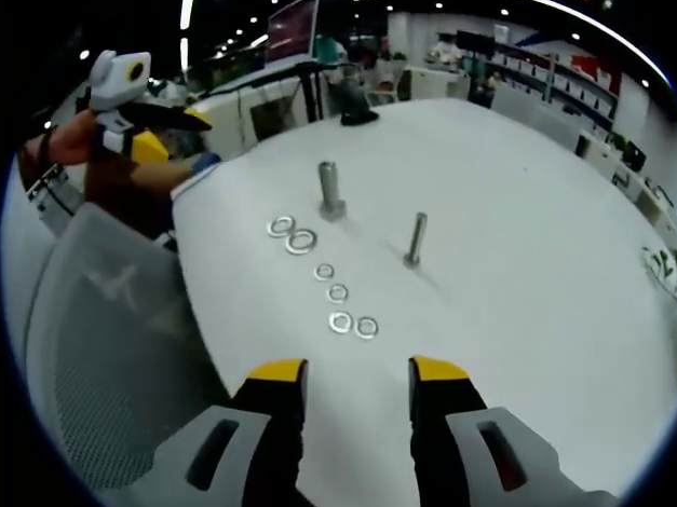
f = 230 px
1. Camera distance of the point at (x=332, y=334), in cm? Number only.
17.7
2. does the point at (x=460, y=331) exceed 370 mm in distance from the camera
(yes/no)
no
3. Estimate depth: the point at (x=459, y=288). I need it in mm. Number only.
191
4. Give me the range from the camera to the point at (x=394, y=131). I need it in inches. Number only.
17.9
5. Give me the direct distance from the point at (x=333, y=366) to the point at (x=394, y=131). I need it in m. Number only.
0.486
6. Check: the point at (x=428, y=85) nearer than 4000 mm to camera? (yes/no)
yes
